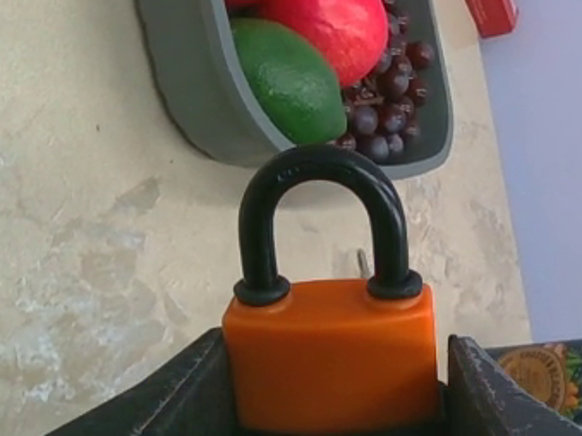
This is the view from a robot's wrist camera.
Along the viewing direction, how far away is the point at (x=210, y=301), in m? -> 0.343 m
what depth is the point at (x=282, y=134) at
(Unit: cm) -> 32.8 cm
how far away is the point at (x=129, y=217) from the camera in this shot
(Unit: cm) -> 31.4 cm
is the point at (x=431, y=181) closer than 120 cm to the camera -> yes
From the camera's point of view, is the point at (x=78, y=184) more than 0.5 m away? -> no
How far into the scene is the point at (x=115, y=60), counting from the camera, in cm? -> 32.6 cm
